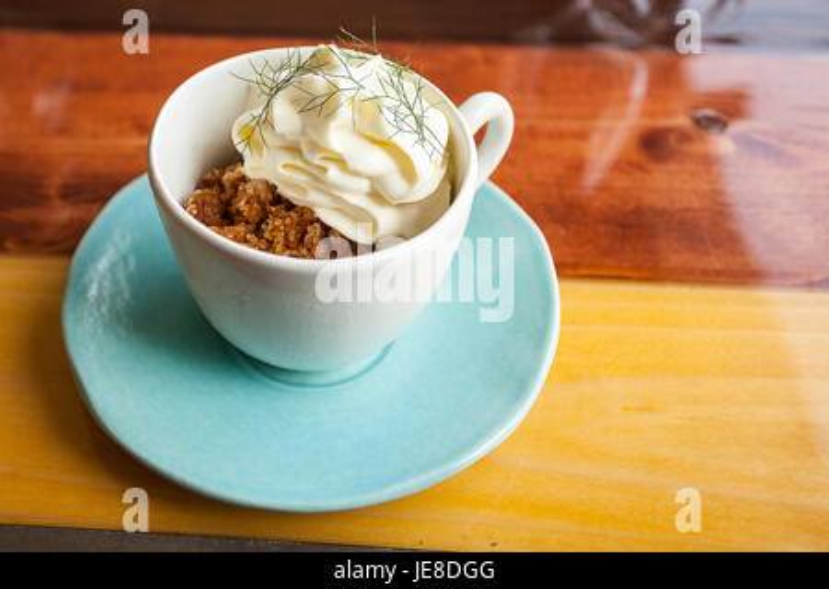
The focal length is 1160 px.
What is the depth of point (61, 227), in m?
0.411
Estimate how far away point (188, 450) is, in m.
0.329
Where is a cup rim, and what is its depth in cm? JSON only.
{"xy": [288, 260], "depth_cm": 30.8}
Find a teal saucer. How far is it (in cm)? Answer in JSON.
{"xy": [288, 409], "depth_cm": 34.6}
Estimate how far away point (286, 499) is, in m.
0.319
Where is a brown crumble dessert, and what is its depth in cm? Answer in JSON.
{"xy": [258, 216], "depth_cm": 34.7}
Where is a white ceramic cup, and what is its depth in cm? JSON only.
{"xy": [290, 284], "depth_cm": 31.3}
